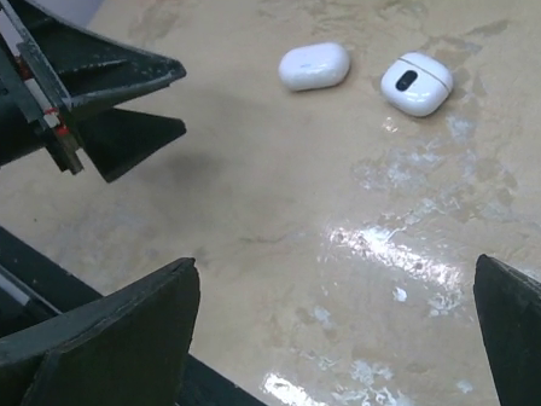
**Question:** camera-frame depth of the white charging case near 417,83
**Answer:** Approximately 0.353 m

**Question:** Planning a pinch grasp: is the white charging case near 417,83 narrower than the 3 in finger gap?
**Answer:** Yes

